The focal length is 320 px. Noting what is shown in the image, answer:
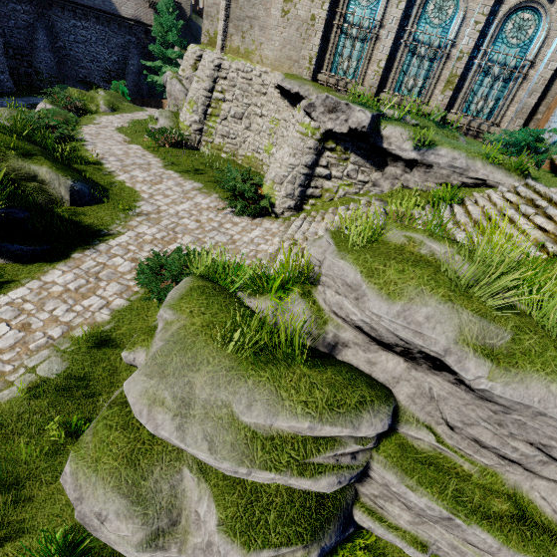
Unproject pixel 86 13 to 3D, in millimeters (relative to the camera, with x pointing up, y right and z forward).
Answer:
(25768, -18599, 31853)

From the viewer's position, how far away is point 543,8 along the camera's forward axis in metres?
10.9

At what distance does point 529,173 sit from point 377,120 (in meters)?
5.15

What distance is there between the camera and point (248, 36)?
49.6 ft

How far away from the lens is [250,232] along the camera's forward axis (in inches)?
414

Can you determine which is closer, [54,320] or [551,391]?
[551,391]

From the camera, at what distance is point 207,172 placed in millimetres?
14034

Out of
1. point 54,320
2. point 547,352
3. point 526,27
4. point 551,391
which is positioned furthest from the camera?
point 526,27

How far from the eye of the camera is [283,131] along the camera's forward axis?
14.8m

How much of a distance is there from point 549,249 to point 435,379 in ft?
15.3

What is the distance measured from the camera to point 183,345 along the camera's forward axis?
4054mm

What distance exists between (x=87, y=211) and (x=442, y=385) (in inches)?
403

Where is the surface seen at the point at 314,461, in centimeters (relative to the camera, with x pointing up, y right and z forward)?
(-202, 40, 351)

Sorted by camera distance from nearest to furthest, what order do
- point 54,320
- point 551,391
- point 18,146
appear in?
point 551,391 < point 54,320 < point 18,146

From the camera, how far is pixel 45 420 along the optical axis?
524 centimetres

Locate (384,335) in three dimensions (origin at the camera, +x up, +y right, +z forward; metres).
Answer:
(-0.71, 1.33, 3.94)

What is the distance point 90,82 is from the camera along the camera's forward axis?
3517 centimetres

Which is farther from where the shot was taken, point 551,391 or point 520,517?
point 520,517

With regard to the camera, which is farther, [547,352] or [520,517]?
[520,517]

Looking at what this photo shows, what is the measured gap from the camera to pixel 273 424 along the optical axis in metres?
3.49

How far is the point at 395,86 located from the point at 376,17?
269 cm

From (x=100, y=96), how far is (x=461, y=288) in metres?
29.6

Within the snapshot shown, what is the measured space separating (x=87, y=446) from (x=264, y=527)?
223 cm
